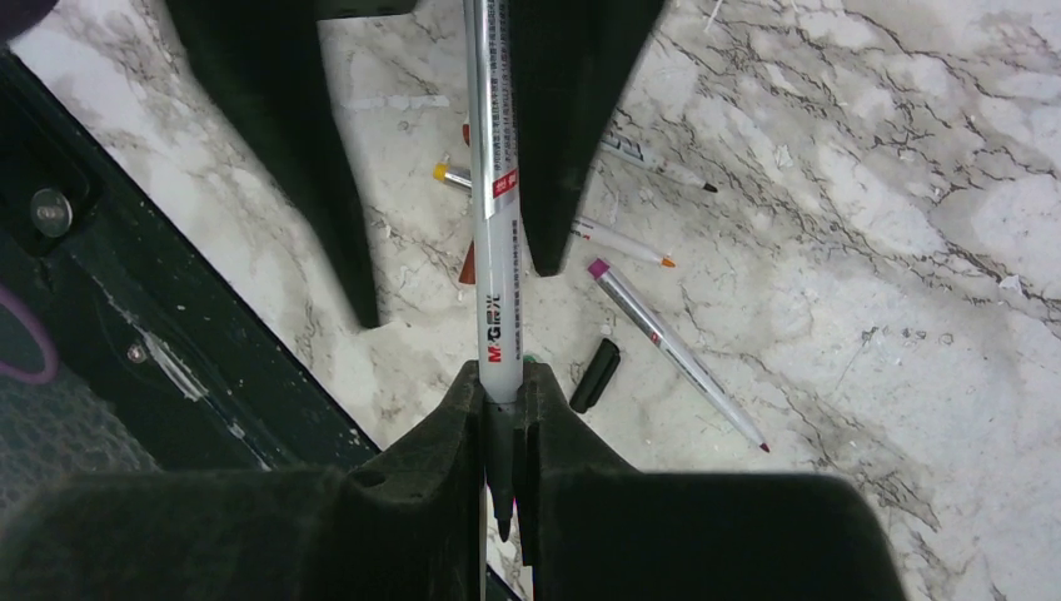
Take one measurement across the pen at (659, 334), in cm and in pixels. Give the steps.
Real span ≈ 13.5 cm
Edge pixels: (593, 262), (768, 451)
Span in pixels = sqrt((768 - 593)^2 + (451 - 262)^2) = 258 px
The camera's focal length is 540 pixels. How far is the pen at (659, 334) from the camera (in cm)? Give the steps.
Depth = focal length * real span / span in pixels = 540 * 13.5 / 258 = 28.3 cm
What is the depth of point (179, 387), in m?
0.343
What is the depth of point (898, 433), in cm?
27.5
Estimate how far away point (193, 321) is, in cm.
33.6
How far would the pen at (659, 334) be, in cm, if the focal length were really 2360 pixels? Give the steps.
Depth = focal length * real span / span in pixels = 2360 * 13.5 / 258 = 123.5 cm
